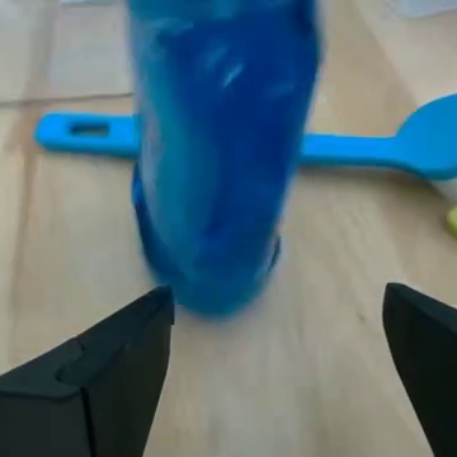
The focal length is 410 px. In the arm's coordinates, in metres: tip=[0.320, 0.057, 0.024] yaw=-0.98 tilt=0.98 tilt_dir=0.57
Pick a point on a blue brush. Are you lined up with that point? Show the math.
Blue brush: at (452, 140)
Where the gripper would land if lowered vertically: (262, 351)
Error right in the picture ≈ 0.082 m
Error up in the picture ≈ 0.082 m
Picture right, in the arm's axes = (cos(yaw), sin(yaw)) = (cos(-0.98), sin(-0.98)) = (0.557, -0.830)
Picture up, in the arm's axes = (-sin(yaw), cos(yaw)) = (0.830, 0.557)
Move = error right × picture right + error up × picture up = 0.082 × (0.557, -0.830) + 0.082 × (0.830, 0.557) = (0.114, -0.022) m
New position = tip + move = (0.320, 0.057) + (0.114, -0.022) = (0.434, 0.035) m
Distance to move = √(0.114² + (-0.022)²) = 0.116 m
Lined up (within 0.02 m)? 0.116 ≥ 0.02, so no
